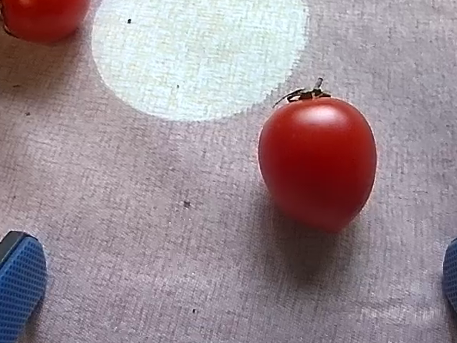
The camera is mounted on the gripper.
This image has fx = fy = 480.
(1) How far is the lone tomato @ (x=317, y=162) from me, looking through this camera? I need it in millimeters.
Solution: about 99 millimeters
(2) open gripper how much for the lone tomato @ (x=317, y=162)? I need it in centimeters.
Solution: about 2.9 centimeters
